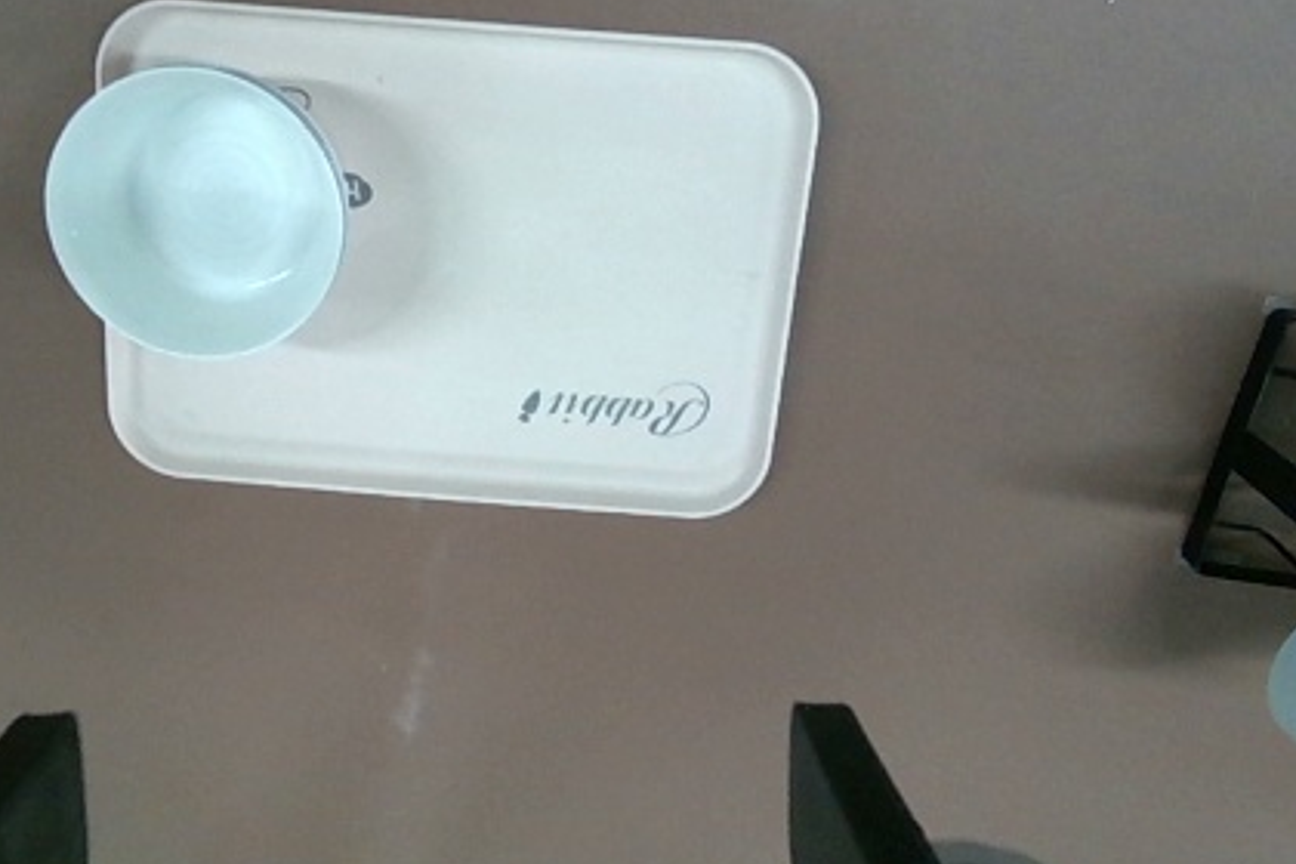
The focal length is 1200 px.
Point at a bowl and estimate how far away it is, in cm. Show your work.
Location: (199, 214)
Edge pixels: (44, 212), (344, 212)
Apparent size = 344 - 44 = 300 px
Actual size ≈ 11.9 cm
Distance from the camera = focal length · actual size / apparent size = 1200 · 11.9 / 300 = 47.6 cm
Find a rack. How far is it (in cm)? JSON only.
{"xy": [1257, 452], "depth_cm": 52.6}
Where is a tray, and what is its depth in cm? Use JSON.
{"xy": [569, 266], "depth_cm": 53.4}
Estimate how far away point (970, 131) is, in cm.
51.1
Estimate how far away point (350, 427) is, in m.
0.561
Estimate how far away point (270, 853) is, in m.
0.639
